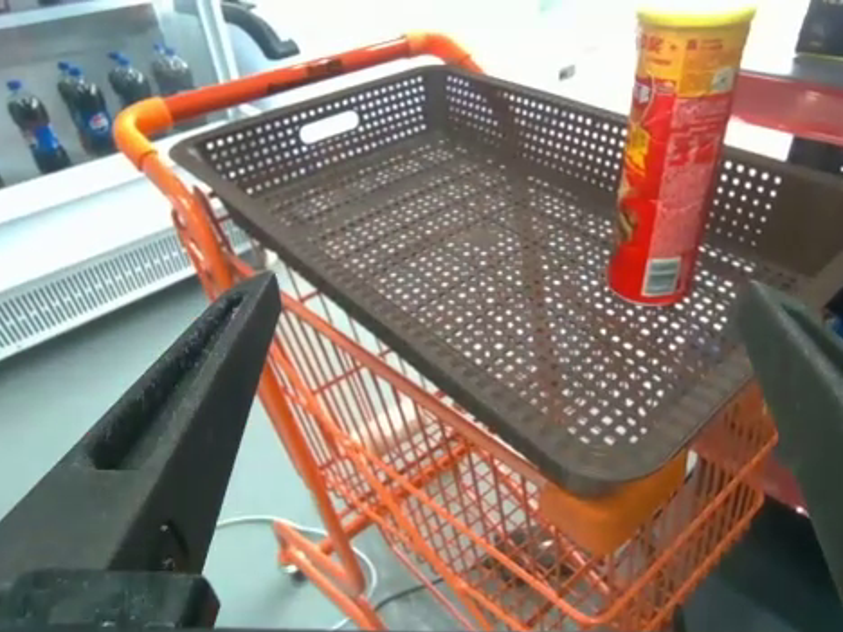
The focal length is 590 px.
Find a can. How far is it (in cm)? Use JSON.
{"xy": [690, 38], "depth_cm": 33.1}
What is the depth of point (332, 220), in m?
0.58
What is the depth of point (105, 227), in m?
1.48
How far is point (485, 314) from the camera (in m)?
0.47
